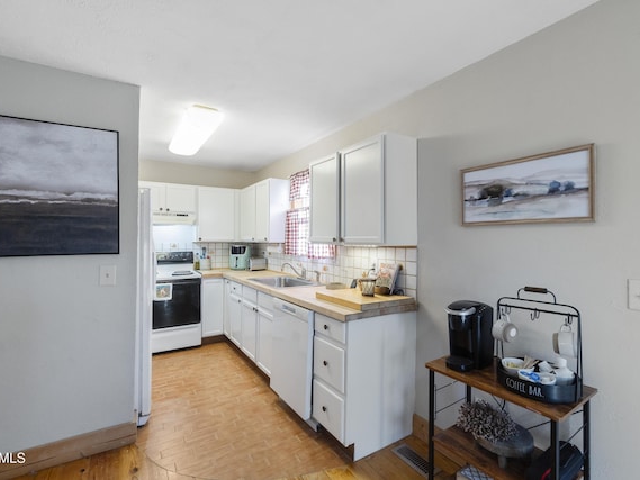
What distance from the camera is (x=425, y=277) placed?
2.18 m

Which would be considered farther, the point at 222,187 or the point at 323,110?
the point at 222,187

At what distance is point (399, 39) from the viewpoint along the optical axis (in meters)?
1.68

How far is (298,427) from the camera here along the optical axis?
2324mm

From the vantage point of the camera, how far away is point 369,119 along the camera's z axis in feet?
8.85

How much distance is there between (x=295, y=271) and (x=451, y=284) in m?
2.14

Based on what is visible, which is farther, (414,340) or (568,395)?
(414,340)

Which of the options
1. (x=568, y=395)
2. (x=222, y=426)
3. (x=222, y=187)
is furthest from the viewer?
(x=222, y=187)

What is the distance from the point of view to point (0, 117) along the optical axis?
6.15 ft

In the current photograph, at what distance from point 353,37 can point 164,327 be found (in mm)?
3554

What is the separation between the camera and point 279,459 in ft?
6.54

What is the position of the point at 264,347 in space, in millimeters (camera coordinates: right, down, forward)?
(-509, 1005, 2968)

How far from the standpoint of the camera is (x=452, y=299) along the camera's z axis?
1985mm

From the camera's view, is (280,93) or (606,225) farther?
(280,93)

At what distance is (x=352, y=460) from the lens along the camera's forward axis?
198 centimetres

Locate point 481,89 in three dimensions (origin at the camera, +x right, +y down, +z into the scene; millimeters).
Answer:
(954, -886, 1848)

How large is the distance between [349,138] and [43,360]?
108 inches

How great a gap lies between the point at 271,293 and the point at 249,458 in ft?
3.91

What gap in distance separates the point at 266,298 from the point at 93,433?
4.84 feet

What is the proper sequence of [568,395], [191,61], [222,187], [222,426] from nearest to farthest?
1. [568,395]
2. [191,61]
3. [222,426]
4. [222,187]

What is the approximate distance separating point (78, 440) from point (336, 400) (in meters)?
1.64

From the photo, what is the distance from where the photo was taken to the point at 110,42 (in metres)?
1.74

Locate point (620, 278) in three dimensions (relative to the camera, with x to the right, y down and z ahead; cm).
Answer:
(127, 16, 131)
